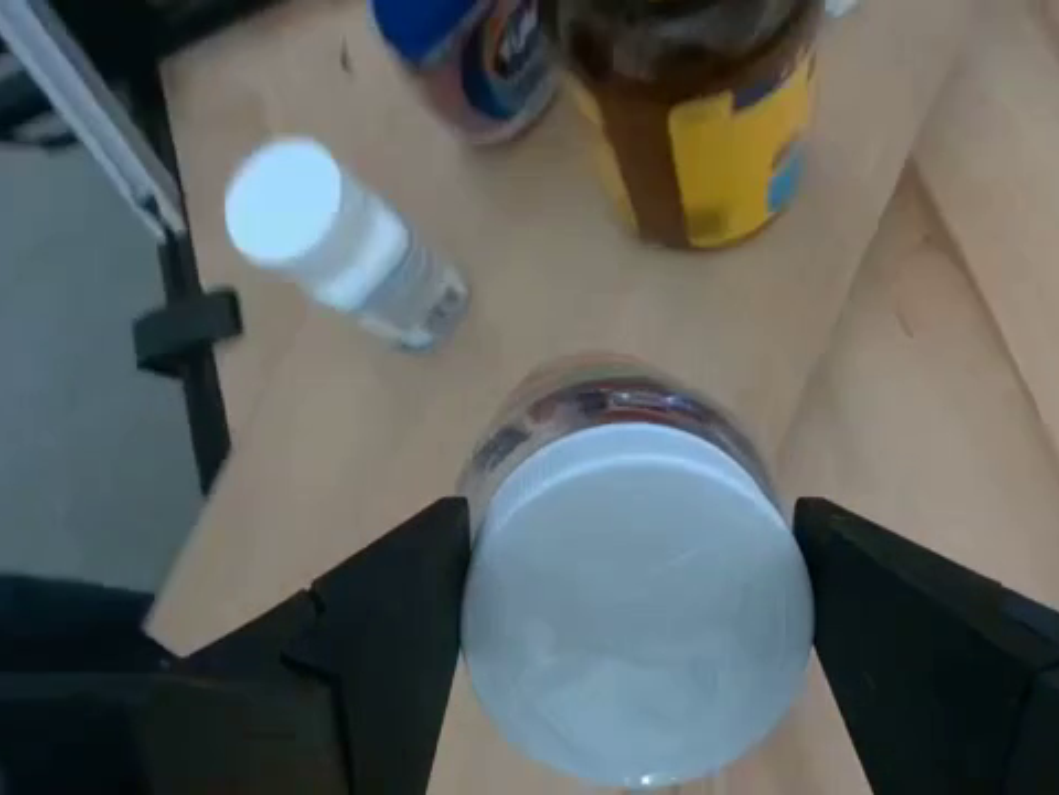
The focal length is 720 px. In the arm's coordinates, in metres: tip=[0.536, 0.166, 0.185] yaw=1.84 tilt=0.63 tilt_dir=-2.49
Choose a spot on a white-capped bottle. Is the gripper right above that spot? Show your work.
White-capped bottle: pixel (634, 562)
Spot straight below the gripper: (642, 523)
Offset right in the image ≈ 0.000 m
Offset up in the image ≈ -0.006 m
Image right, in the arm's axes = (cos(yaw), sin(yaw)) = (cos(1.84), sin(1.84)) = (-0.266, 0.964)
Image up, in the arm's axes = (-sin(yaw), cos(yaw)) = (-0.964, -0.266)
Move = offset right * image right + offset up * image up = 0.000 * (-0.266, 0.964) + (-0.006) * (-0.964, -0.266) = (0.006, 0.002) m
New position = tip + move = (0.536, 0.166) + (0.006, 0.002) = (0.542, 0.168) m
Distance to move = sqrt(0.006^2 + 0.002^2) = 0.006 m
Lined up (within 0.02 m)? 0.006 < 0.02, so yes
